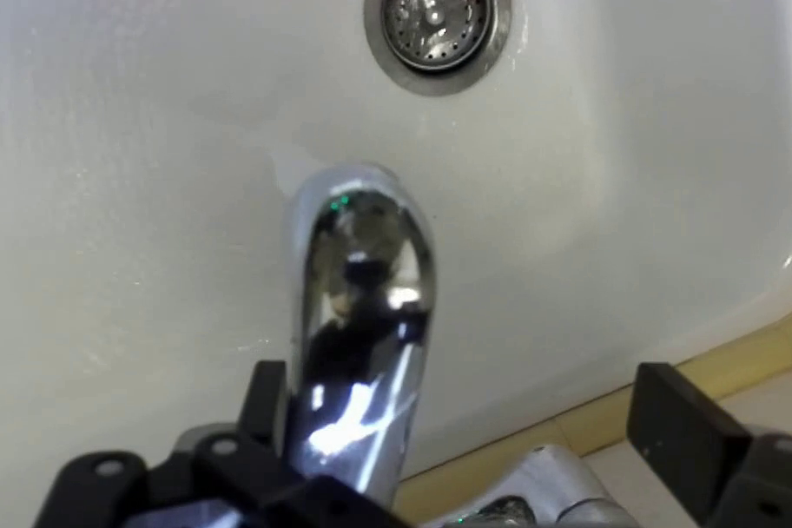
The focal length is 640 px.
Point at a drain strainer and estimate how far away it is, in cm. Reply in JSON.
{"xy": [435, 29], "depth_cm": 46.9}
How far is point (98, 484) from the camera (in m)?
0.102
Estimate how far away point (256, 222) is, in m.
0.487
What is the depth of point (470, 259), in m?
0.522
